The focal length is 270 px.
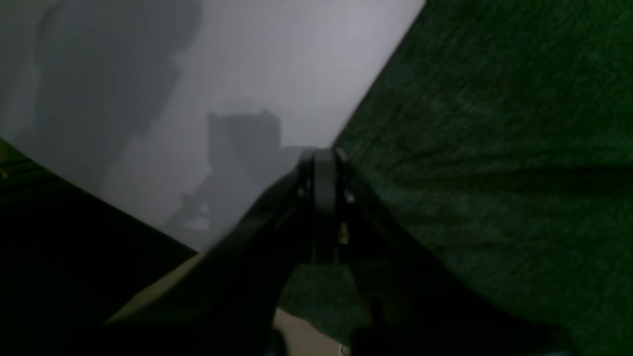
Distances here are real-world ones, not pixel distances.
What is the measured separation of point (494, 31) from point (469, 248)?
110 mm

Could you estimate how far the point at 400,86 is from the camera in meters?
0.14

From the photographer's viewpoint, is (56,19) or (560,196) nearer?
(560,196)

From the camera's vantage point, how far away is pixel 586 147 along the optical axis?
0.422 feet

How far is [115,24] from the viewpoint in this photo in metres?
0.17

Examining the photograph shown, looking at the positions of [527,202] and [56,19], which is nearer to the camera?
[527,202]

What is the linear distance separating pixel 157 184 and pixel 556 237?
241 millimetres

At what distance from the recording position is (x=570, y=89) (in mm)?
125

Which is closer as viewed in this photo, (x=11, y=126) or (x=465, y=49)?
(x=465, y=49)

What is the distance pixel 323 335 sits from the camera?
0.17 meters

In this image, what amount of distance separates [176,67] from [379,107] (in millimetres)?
126

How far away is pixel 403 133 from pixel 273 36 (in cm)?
8.7

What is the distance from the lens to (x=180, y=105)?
0.552 feet

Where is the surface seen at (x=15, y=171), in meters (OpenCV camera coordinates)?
(-0.461, -0.014, 0.394)

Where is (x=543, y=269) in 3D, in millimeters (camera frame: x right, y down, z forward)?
(119, 48, 143)

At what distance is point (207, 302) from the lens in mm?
52

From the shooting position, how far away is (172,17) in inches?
6.28

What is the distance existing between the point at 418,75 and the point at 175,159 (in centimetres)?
15.5

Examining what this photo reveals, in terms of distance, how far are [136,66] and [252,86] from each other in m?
0.09

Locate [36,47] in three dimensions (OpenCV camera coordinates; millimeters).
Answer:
(-209, -98, 192)

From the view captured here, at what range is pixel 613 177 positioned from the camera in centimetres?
12.8
